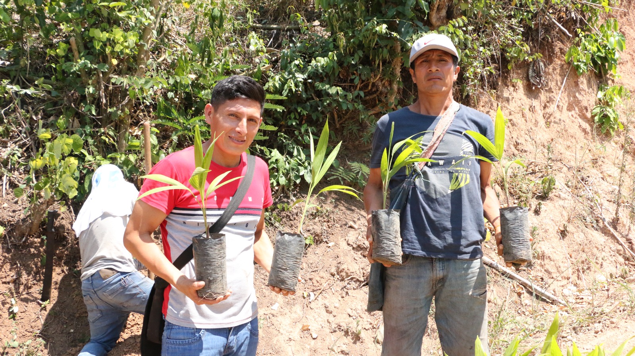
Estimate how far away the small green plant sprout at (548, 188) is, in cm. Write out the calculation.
Endpoints: (547, 176), (547, 197)
Physical size ≈ 22.3 cm
Apparent size = 197 - 176 = 21 px
Focal length ≈ 470 px
Depth = focal length · physical size / apparent size = 470 · 22.3 / 21 = 499.1 cm
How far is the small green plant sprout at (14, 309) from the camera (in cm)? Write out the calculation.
Endpoints: (13, 297), (13, 318)
Physical size ≈ 15.5 cm
Apparent size = 318 - 297 = 21 px
Depth = focal length · physical size / apparent size = 470 · 15.5 / 21 = 346.9 cm
